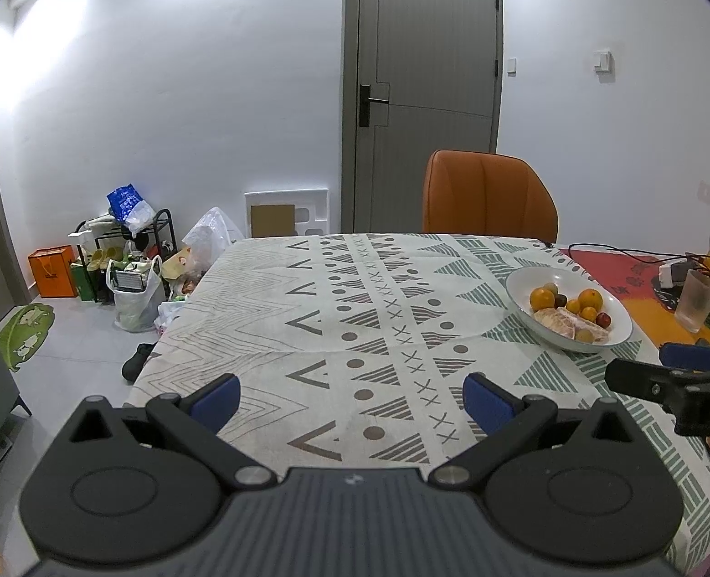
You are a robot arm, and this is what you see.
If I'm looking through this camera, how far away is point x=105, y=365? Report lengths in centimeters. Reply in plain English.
Looking through the camera, point x=105, y=365 is about 129.3 cm away.
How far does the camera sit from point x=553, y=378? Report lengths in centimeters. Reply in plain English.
Point x=553, y=378 sits 32.7 cm from the camera.
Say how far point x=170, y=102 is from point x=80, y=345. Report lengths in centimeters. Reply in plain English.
The estimated distance from point x=80, y=345 to point x=170, y=102 is 140.7 cm.
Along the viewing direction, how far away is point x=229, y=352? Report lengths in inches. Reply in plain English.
From the viewpoint of this photo, point x=229, y=352 is 14.1 in away.
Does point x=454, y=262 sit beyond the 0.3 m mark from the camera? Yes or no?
Yes.
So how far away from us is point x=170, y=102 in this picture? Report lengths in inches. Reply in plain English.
In camera coordinates, point x=170, y=102 has a depth of 56.2 in.
